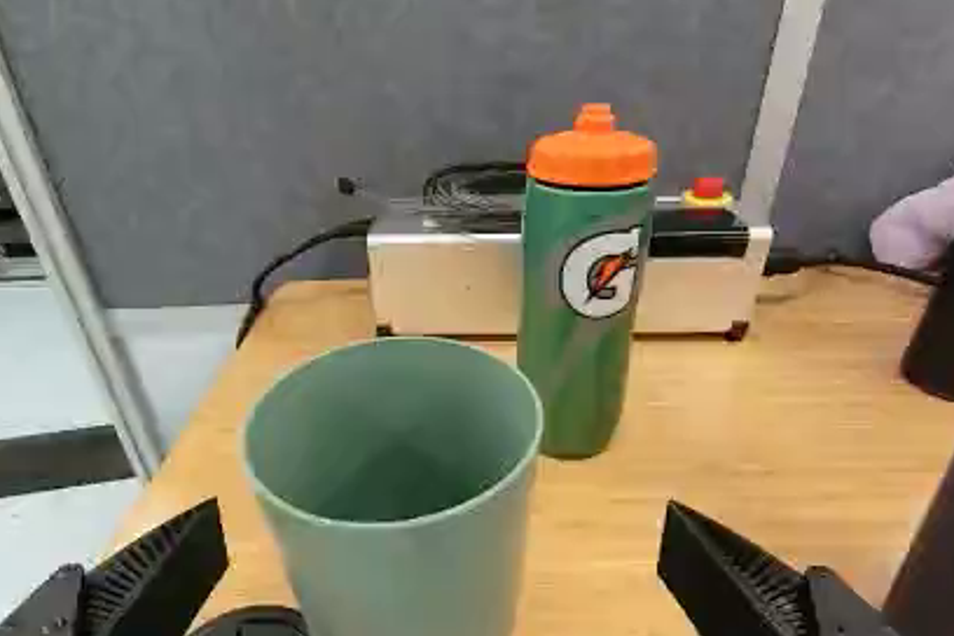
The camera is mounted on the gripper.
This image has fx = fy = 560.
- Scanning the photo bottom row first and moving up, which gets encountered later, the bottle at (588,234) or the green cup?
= the bottle
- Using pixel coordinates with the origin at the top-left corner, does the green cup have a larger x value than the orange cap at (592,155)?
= no
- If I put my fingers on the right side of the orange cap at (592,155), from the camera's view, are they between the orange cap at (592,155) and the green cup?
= no
